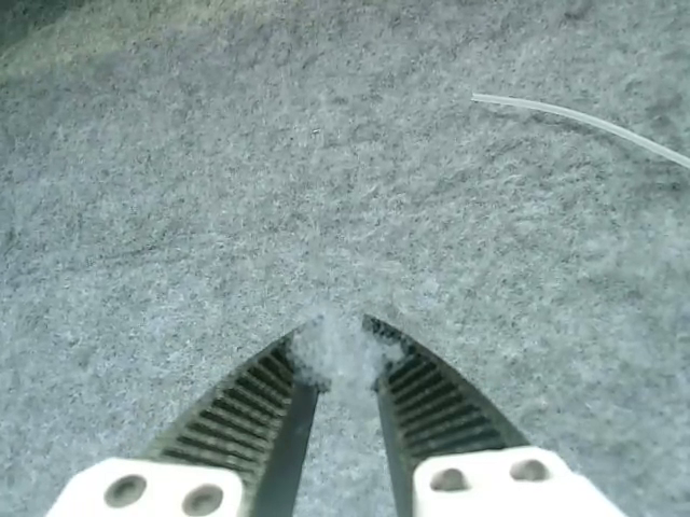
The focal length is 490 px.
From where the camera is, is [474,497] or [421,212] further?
[421,212]

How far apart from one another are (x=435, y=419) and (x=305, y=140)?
163mm

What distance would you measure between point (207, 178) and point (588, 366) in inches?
7.19

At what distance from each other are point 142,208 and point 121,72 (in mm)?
86

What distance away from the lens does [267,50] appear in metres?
0.246

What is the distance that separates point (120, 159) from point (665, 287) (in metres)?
0.252

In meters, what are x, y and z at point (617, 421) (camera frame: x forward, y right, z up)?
(0.166, 0.093, -0.055)

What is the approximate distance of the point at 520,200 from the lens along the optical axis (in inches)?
7.62

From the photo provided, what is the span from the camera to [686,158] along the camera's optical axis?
0.181m

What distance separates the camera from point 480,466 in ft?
0.247

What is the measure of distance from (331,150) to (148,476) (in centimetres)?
17.1

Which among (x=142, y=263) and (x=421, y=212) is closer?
(x=421, y=212)

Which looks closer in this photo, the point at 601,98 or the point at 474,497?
the point at 474,497

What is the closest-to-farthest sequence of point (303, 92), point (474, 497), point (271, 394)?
point (474, 497), point (271, 394), point (303, 92)

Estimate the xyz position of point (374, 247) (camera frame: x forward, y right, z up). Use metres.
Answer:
(0.205, 0.013, 0.005)

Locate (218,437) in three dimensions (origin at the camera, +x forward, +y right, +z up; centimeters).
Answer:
(8.8, -2.3, -3.2)

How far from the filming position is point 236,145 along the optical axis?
237 millimetres

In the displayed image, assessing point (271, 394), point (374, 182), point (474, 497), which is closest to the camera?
point (474, 497)

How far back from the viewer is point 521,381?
0.177 metres

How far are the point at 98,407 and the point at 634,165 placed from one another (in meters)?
0.247

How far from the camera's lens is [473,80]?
0.212m

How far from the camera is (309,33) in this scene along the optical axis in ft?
0.792

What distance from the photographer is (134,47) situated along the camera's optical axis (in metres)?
0.272
